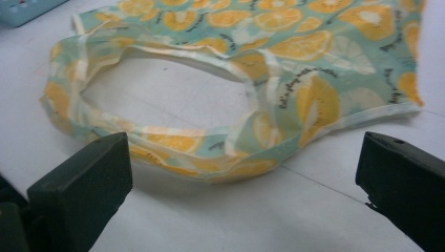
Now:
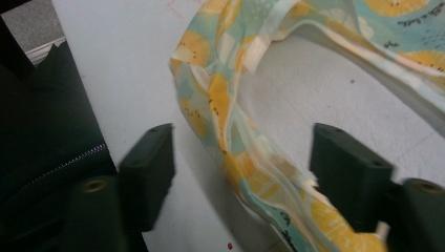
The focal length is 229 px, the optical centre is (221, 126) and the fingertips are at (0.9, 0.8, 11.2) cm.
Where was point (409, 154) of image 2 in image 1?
[202, 91]
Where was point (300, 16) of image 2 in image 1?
[122, 45]
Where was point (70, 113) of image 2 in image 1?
out of view
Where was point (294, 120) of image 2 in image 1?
[132, 102]
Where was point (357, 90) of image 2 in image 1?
[168, 72]
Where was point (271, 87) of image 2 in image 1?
[115, 91]
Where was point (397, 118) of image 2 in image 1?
[192, 77]
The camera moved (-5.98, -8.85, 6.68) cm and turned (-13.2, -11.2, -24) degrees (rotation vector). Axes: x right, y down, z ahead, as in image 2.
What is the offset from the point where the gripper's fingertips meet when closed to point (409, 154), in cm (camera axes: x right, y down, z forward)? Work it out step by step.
Match in image 1: (202, 91)
Lens distortion: small
Without the rotation = (202, 91) rotated by (13.2, 11.2, 24) degrees = (275, 39)
Parallax in x = 275 − 409 = -134 px
Pixels from centre = 275 − 221 = 54 px
Depth = (focal length × move right − pixels from centre × move ahead) / parallax = (229 × (-5.98) − 54 × 6.68) / (-134) = (-1369.42 − 360.72) / (-134) = -1730.14 / (-134) = 12.9 cm
Right of the camera ≈ 10.8 cm
Down from the camera ≈ 1.6 cm
Offset = (right, down, depth) − fingertips = (10.8, 1.6, 12.9) − (0.9, 0.8, 11.2) = (9.9, 0.8, 1.7) cm
If I closed now, would that point be between the fingertips? no
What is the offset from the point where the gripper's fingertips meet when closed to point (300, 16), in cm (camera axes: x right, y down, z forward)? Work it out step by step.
Match in image 1: (122, 45)
Lens distortion: small
Without the rotation = (122, 45) rotated by (13.2, 11.2, 24) degrees = (216, -42)
Parallax in x = 216 − 300 = -84 px
Pixels from centre = 216 − 221 = -5 px
Depth = (focal length × move right − pixels from centre × move ahead) / parallax = (229 × (-5.98) − (-5) × 6.68) / (-84) = (-1369.42 − (-33.4)) / (-84) = -1336.02 / (-84) = 15.9 cm
Right of the camera = (x − centre x) × depth / focal length = (300 − 221) × 15.9 / 229 = 5.5 cm
Down from the camera = (y − centre y) × depth / focal length = (16 − 126) × 15.9 / 229 = -7.6 cm
Offset = (right, down, depth) − fingertips = (5.5, -7.6, 15.9) − (0.9, 0.8, 11.2) = (4.6, -8.4, 4.7) cm
If I closed now, would that point be between the fingertips? no
